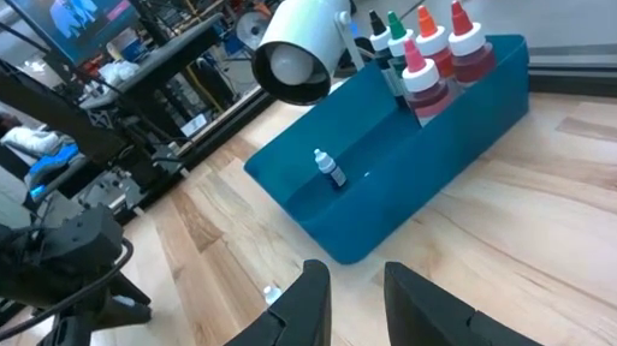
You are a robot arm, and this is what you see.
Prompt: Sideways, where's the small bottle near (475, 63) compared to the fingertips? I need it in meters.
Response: 0.117 meters right

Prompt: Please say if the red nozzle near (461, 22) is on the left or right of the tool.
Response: right

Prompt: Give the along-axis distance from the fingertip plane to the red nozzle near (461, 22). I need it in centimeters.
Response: 25.2 centimeters

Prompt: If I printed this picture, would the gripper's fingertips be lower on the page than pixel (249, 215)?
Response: yes

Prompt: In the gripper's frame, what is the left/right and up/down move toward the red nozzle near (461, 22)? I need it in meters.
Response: 0.103 meters right, 0.088 meters up

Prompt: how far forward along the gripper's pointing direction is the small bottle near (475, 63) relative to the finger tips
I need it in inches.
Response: 9.7 inches

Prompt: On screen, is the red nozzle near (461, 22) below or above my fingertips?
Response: above

